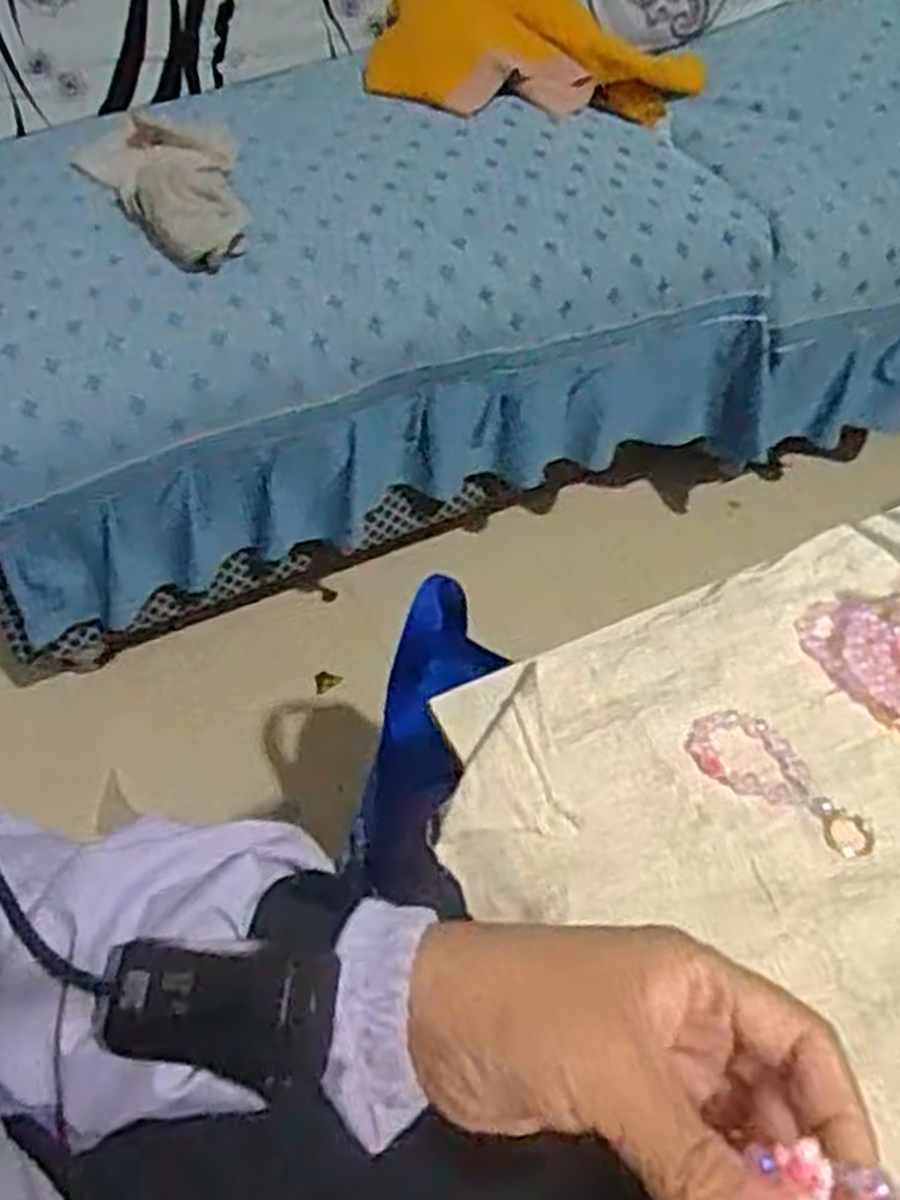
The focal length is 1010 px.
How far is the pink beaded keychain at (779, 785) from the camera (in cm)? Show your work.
Edge pixels: (688, 729), (875, 838)
True span: about 10.9 cm
Apparent span = sqrt((875 - 688)^2 + (838 - 729)^2) = 216 px
Distance from the camera = focal length * true span / apparent span = 1010 * 10.9 / 216 = 51.0 cm
